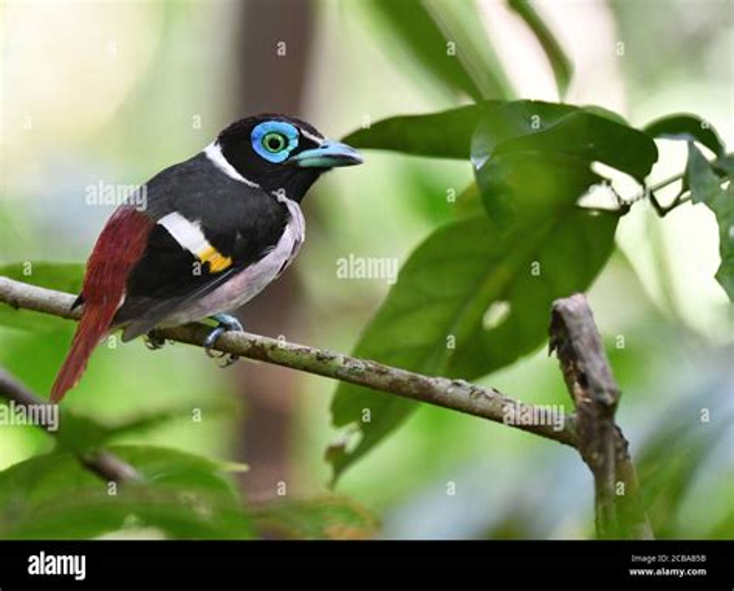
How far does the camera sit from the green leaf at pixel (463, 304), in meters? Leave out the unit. 0.688
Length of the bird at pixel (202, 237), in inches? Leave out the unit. 5.6
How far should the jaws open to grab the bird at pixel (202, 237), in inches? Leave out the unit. 2.3
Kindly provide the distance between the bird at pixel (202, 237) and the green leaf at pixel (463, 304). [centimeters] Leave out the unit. 10.0
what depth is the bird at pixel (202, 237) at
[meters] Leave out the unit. 0.684
